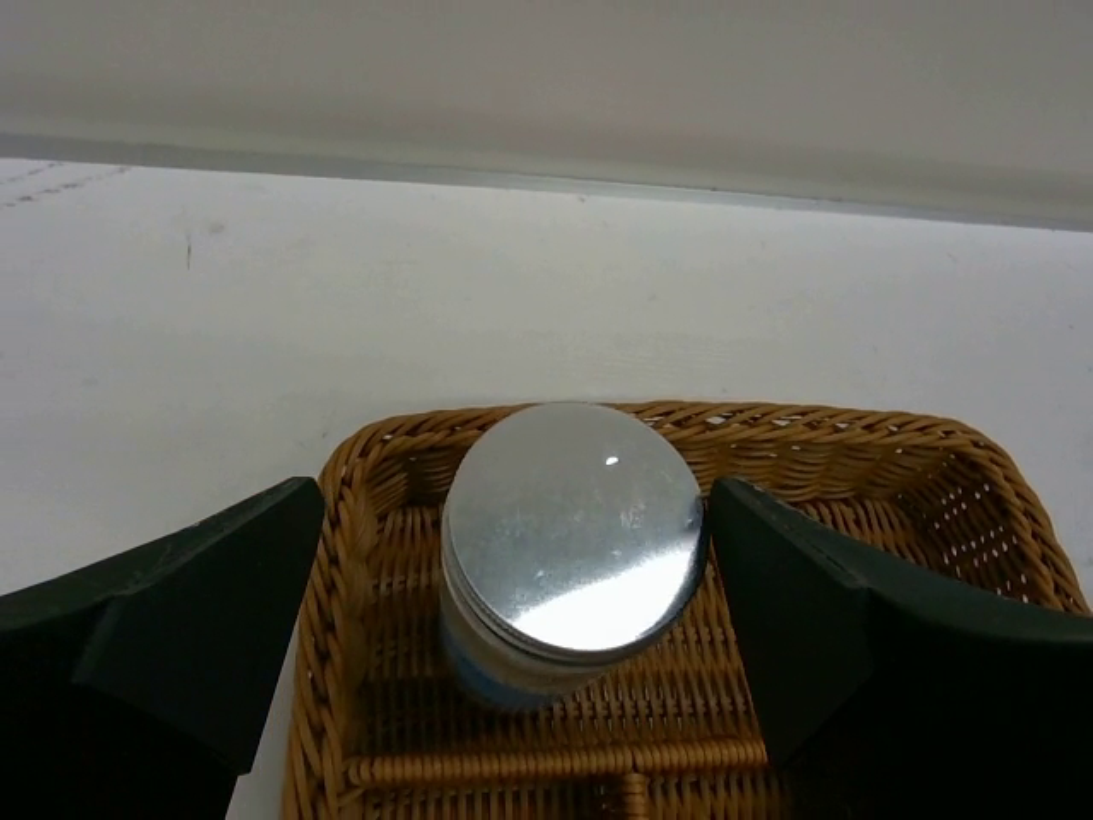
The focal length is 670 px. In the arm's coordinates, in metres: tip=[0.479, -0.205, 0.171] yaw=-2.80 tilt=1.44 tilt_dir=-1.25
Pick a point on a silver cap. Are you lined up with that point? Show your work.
Silver cap: pixel (574, 547)
Going straight down, the gripper lands at: (512, 493)
Gap right in the picture ≈ 0.013 m
Gap up in the picture ≈ -0.014 m
Picture right, in the arm's axes = (cos(yaw), sin(yaw)) = (cos(-2.80), sin(-2.80)) = (-0.942, -0.335)
Picture up, in the arm's axes = (-sin(yaw), cos(yaw)) = (0.335, -0.942)
Move = gap right × picture right + gap up × picture up = 0.013 × (-0.942, -0.335) + (-0.014) × (0.335, -0.942) = (-0.017, 0.009) m
Target = tip + move = (0.479, -0.205) + (-0.017, 0.009) = (0.462, -0.196) m
Distance to move = √((-0.017)² + 0.009²) = 0.019 m
Lined up (within 0.02 m)? 0.019 < 0.02, so yes
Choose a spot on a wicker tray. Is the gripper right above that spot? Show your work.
Wicker tray: pixel (350, 747)
Going straight down, the gripper lands at: (512, 493)
Gap right in the picture ≈ -0.038 m
Gap up in the picture ≈ -0.043 m
Picture right, in the arm's axes = (cos(yaw), sin(yaw)) = (cos(-2.80), sin(-2.80)) = (-0.942, -0.335)
Picture up, in the arm's axes = (-sin(yaw), cos(yaw)) = (0.335, -0.942)
Move = gap right × picture right + gap up × picture up = -0.038 × (-0.942, -0.335) + (-0.043) × (0.335, -0.942) = (0.021, 0.053) m
Target = tip + move = (0.479, -0.205) + (0.021, 0.053) = (0.500, -0.152) m
Distance to move = √(0.021² + 0.053²) = 0.057 m
Lined up (within 0.02 m)? 0.057 ≥ 0.02, so no
